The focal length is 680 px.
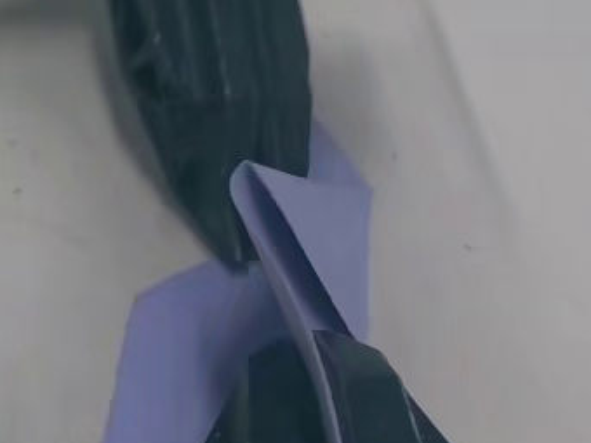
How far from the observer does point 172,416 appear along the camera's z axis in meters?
0.104

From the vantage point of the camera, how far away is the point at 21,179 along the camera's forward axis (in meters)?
0.134

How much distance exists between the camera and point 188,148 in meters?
0.116

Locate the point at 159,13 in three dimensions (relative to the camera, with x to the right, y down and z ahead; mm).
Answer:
(-22, -33, 112)

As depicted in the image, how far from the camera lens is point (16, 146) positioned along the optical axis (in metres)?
0.139

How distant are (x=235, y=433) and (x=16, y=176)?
88 millimetres

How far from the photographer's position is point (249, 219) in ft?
0.353

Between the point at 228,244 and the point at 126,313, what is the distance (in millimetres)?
22

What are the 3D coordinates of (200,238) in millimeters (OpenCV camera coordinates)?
(-18, 3, 130)

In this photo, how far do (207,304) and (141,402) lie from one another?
21 millimetres

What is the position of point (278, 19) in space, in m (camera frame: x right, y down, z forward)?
(-0.003, -0.036, 0.126)

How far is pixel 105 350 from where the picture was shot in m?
0.114

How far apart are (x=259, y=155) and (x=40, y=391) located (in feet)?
0.177

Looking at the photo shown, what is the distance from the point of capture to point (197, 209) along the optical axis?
123mm

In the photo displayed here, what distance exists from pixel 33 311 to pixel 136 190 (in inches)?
1.43

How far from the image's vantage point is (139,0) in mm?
112

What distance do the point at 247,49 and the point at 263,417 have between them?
7.0cm

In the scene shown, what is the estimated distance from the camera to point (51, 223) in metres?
0.130
